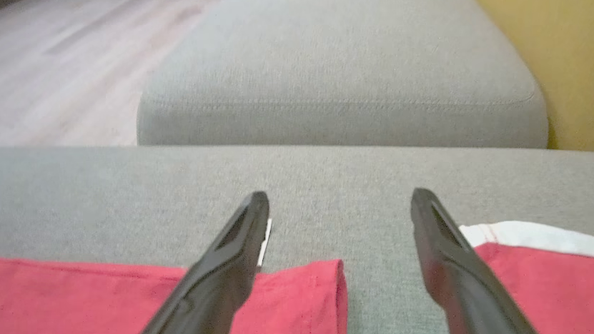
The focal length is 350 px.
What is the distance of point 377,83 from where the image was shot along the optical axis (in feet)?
1.425

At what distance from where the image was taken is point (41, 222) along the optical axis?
0.253 m

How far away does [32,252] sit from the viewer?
9.04 inches

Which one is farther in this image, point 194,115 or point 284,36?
point 284,36

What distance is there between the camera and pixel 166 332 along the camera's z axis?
0.225 feet

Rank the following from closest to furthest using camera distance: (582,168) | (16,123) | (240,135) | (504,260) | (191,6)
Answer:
(504,260) < (582,168) < (240,135) < (16,123) < (191,6)

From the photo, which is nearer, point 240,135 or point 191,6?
point 240,135

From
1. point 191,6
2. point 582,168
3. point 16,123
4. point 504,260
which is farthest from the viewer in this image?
point 191,6

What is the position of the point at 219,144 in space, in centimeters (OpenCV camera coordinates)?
(-9.7, -2.8, 46.2)

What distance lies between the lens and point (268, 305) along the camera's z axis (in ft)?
0.580

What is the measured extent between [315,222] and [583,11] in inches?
17.20

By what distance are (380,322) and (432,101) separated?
1.041ft

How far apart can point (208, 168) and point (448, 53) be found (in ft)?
1.185

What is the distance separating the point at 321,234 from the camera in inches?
8.71

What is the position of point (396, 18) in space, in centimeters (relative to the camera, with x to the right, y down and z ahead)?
(15.9, -23.9, 55.5)

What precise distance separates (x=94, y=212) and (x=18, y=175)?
0.107 m

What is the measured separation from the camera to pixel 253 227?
0.099 meters

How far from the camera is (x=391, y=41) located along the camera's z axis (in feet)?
1.608

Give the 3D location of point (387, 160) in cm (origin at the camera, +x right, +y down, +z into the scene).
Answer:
(7.7, -0.6, 29.3)

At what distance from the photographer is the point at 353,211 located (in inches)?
9.30

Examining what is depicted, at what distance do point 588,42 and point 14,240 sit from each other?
1.907ft

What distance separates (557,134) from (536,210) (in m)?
0.289

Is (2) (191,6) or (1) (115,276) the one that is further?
(2) (191,6)
